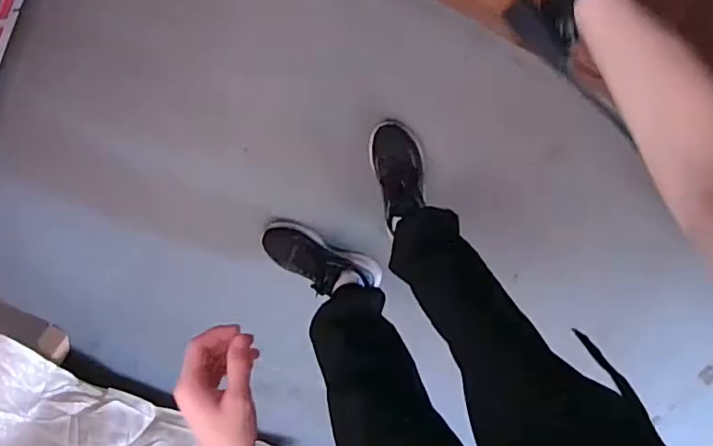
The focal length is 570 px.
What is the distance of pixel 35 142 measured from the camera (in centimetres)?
110.3

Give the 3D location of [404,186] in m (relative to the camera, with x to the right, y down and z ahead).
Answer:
(0.095, -0.071, 1.126)

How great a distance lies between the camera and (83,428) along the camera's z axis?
42.49 inches

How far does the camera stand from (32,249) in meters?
1.19

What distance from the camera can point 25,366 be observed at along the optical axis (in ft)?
3.52

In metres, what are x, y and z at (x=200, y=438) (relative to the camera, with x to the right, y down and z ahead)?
(-0.128, 0.187, 0.443)

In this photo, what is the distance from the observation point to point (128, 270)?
1.19 m

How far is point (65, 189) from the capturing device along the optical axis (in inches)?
45.19

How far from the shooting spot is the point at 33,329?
1230 mm

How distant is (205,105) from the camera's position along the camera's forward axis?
3.565ft

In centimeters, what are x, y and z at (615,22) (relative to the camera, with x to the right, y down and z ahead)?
(17.7, -12.9, 33.9)

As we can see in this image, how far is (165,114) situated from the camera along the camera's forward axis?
1.09 meters
